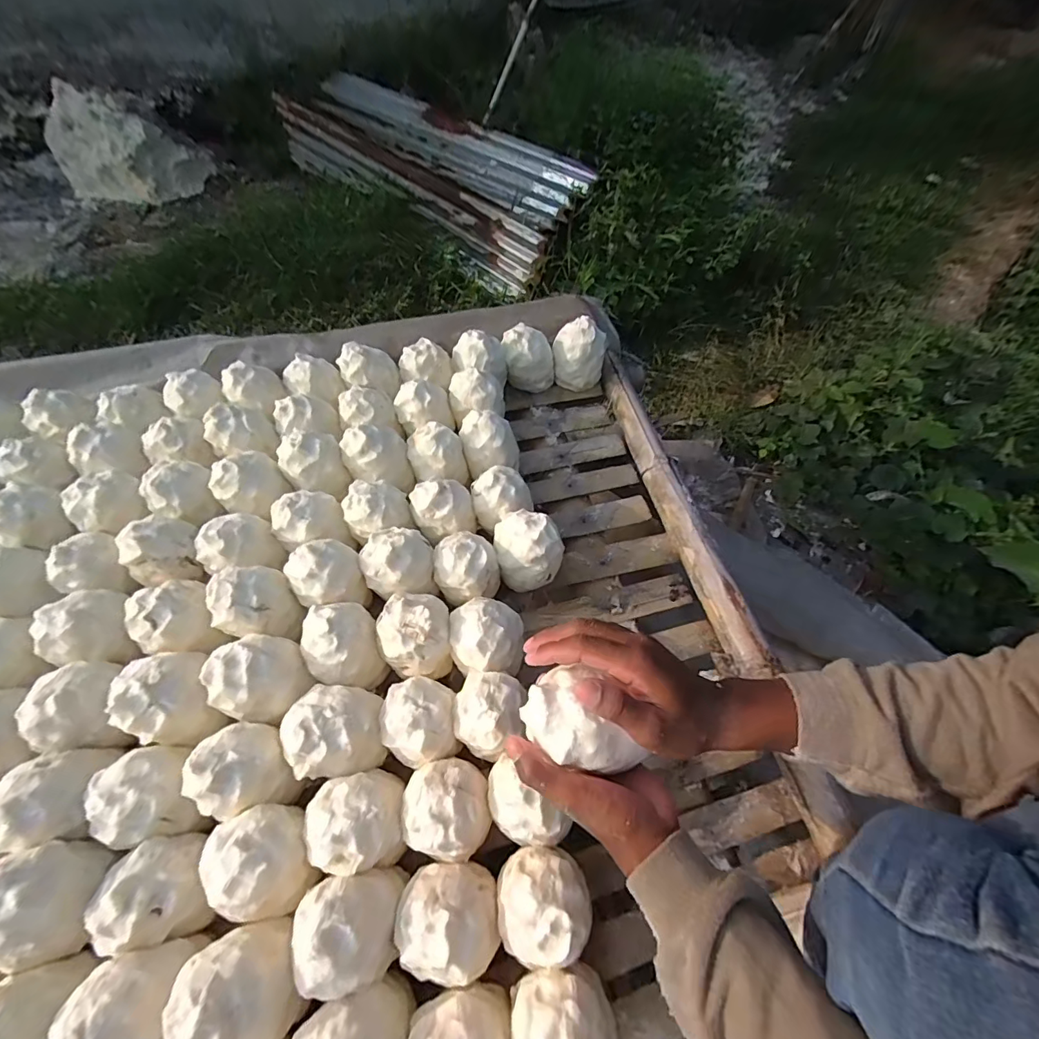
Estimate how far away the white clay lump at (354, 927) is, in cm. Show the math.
Opposite edges: (338, 876), (338, 999)
True span ≈ 10.1 cm
Apparent span = 999 - 876 = 123 px
Focal length ≈ 470 px
Distance from the camera = focal length * true span / apparent span = 470 * 10.1 / 123 = 38.6 cm
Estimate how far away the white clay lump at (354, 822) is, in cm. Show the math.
Opposite edges: (355, 774), (355, 874)
True span ≈ 9.4 cm
Apparent span = 874 - 774 = 100 px
Distance from the camera = focal length * true span / apparent span = 470 * 9.4 / 100 = 44.2 cm
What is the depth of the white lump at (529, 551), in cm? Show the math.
Opposite edges: (525, 509), (525, 592)
True span ≈ 10.7 cm
Apparent span = 592 - 509 = 83 px
Distance from the camera = focal length * true span / apparent span = 470 * 10.7 / 83 = 60.6 cm
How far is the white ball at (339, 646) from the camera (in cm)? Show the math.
Opposite edges: (300, 646), (378, 647)
True span ≈ 8.5 cm
Apparent span = sqrt((378 - 300)^2 + (647 - 646)^2) = 78 px
Distance from the camera = focal length * true span / apparent span = 470 * 8.5 / 78 = 51.2 cm
